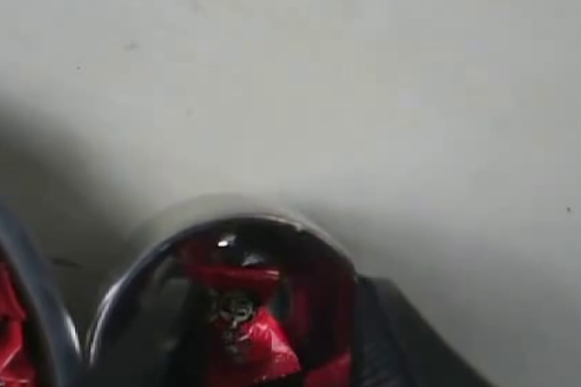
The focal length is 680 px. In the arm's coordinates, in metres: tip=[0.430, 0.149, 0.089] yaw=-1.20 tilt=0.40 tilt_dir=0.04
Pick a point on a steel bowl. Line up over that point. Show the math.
Steel bowl: at (50, 327)
Where the gripper would land: (241, 261)
Offset right in the image ~ -0.051 m
Offset up in the image ~ -0.017 m
Image right, in the arm's axes = (cos(yaw), sin(yaw)) = (cos(-1.20), sin(-1.20)) = (0.362, -0.932)
Image up, in the arm's axes = (-sin(yaw), cos(yaw)) = (0.932, 0.362)
Move = offset right * image right + offset up * image up = -0.051 * (0.362, -0.932) + (-0.017) * (0.932, 0.362) = (-0.034, 0.041) m
Goal = tip + move = (0.430, 0.149) + (-0.034, 0.041) = (0.396, 0.190) m
Length of the move = sqrt((-0.034)**2 + 0.041**2) = 0.053 m
Lined up already (within 0.02 m)? 0.053 >= 0.02, so no
